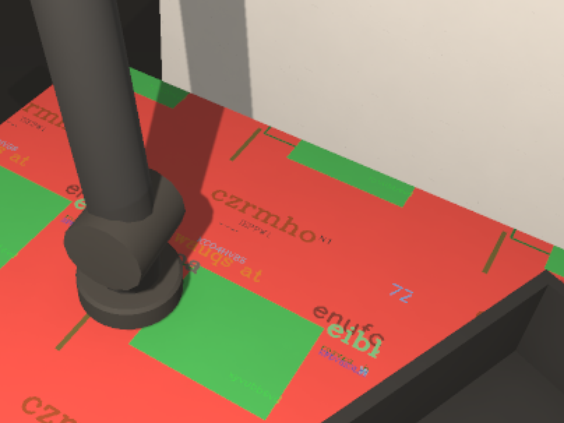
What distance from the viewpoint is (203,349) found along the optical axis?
875mm

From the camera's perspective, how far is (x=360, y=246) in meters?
0.997

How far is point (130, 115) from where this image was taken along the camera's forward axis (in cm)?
72.9

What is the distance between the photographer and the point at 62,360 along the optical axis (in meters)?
0.850

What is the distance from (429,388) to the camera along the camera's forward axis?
78.5 cm

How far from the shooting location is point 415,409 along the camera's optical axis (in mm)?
800

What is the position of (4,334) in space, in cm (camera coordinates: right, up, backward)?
(-30.0, -13.3, -86.6)

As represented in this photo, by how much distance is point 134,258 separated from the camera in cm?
79.2

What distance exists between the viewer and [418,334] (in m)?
0.913

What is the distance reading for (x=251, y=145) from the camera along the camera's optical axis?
1.108 metres
